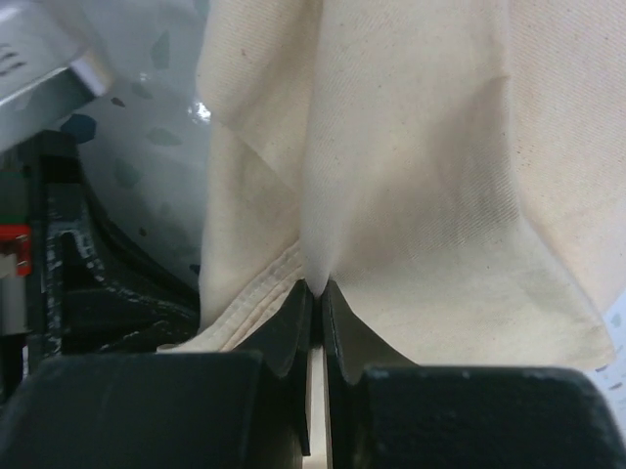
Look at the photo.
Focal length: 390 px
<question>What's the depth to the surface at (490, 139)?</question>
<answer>5.0 in</answer>
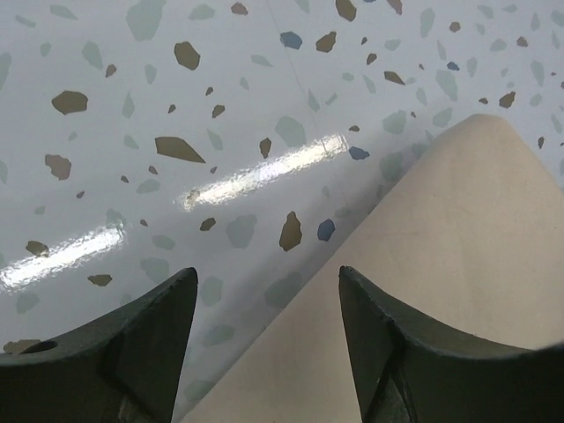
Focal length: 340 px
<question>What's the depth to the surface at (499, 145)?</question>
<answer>7.6 in</answer>
